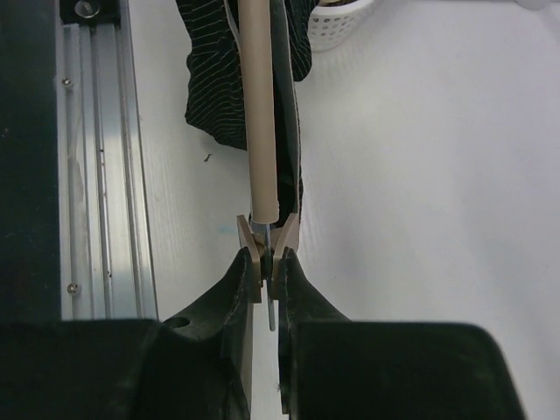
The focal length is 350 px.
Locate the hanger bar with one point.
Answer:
[258,104]

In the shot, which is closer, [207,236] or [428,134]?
[207,236]

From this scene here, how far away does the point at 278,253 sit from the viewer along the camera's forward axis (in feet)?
0.45

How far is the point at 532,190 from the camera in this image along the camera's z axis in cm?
40.1

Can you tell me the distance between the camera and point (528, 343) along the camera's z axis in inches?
13.76

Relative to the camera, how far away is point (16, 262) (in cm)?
34.3

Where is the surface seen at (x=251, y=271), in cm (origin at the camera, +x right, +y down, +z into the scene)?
(-1.1, 2.2, 12.7)

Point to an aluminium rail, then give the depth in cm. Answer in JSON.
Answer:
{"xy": [96, 175], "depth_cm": 37.5}

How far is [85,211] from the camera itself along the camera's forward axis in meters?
0.36

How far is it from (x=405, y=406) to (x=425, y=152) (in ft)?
1.37

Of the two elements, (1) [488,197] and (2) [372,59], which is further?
(2) [372,59]

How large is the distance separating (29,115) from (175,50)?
184mm

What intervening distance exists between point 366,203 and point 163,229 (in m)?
0.22

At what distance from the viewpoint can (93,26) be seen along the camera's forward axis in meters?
0.43

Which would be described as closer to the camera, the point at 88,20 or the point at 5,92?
the point at 5,92

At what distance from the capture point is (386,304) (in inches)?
13.91

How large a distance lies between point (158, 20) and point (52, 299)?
13.92 inches

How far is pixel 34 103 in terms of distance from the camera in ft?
1.29

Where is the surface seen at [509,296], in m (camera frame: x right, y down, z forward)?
(0.242, 0.089, 0.363)
